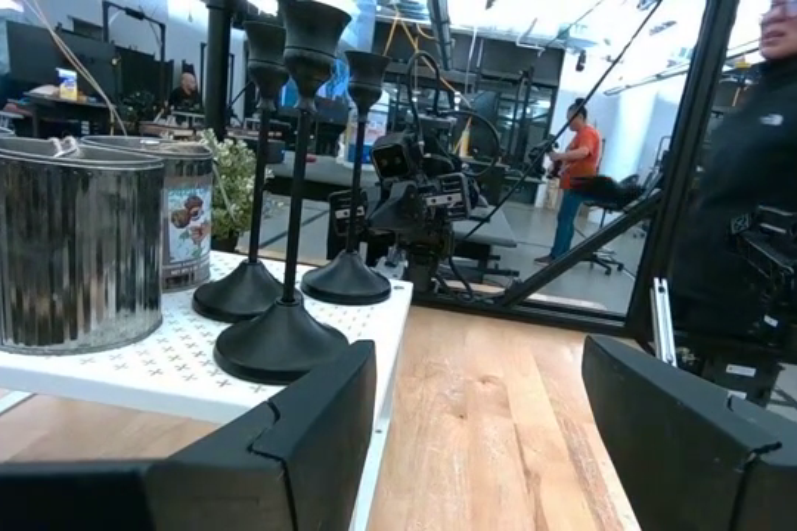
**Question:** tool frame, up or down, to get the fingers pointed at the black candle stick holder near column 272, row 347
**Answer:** down

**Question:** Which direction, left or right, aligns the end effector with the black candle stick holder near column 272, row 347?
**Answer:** left

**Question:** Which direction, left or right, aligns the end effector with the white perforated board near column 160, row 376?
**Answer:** left

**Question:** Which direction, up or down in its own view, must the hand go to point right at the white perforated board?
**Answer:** down

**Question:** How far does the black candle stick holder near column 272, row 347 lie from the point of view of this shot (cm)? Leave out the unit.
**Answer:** 23.2

